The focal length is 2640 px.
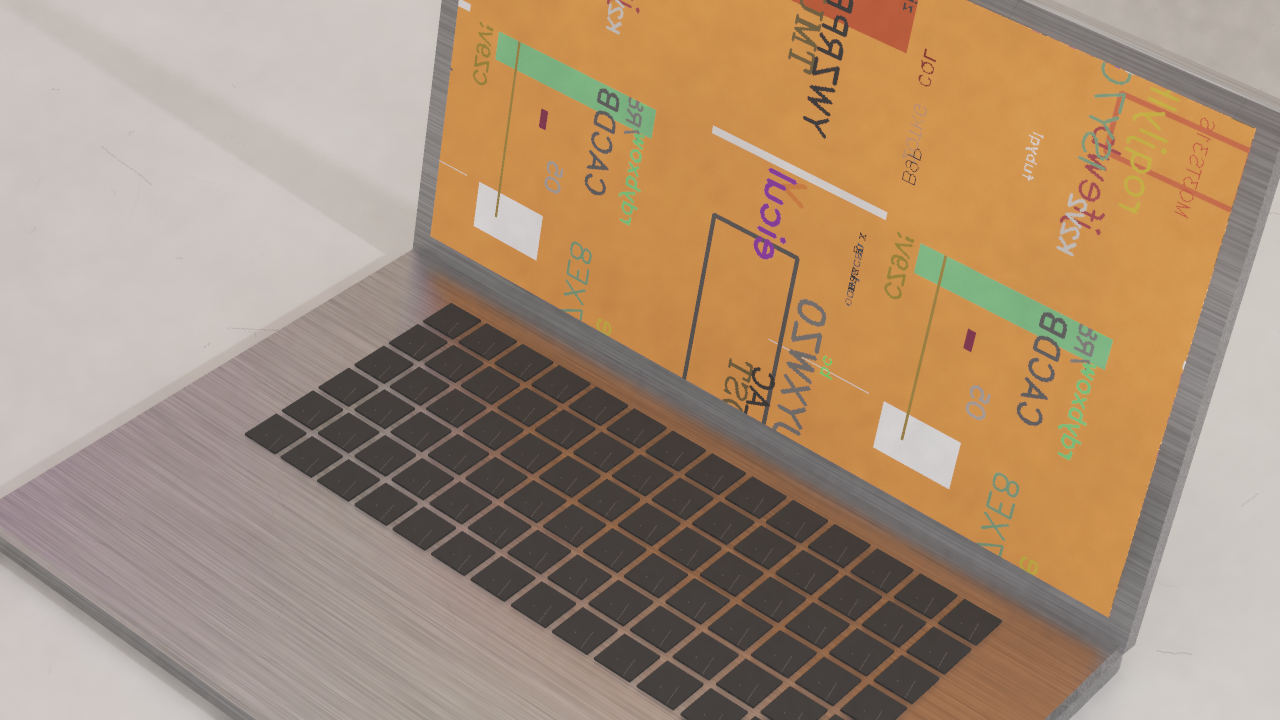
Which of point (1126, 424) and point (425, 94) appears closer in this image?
point (1126, 424)

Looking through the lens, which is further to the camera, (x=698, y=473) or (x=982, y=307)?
(x=698, y=473)

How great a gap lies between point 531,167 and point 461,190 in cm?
4.2

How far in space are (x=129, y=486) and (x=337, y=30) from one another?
341 millimetres

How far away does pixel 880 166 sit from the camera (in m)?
0.909

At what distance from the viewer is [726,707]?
0.879 m

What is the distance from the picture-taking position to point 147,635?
35.19 inches

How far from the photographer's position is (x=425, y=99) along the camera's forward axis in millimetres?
1183

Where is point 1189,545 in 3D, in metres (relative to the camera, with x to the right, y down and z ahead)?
(0.203, 0.068, 0.974)

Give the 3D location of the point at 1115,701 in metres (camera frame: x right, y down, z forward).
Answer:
(0.164, 0.118, 0.908)

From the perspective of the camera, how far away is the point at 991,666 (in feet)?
2.958

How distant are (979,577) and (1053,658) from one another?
0.045m

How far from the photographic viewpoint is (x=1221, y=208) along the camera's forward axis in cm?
82.9

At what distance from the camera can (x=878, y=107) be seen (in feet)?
2.958

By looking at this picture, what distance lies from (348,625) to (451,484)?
81mm

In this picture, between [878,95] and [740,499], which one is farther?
[740,499]

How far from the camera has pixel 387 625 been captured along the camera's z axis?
902 mm

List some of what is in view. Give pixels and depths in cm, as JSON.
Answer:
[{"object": "laptop", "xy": [711, 382], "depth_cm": 99.4}]
